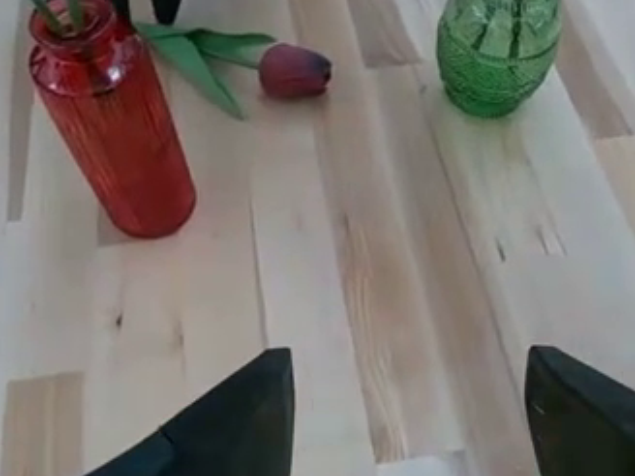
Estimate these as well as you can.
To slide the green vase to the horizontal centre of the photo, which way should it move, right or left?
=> Left
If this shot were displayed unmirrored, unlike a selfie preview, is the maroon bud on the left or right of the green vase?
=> Left
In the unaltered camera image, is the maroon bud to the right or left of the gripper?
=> Left
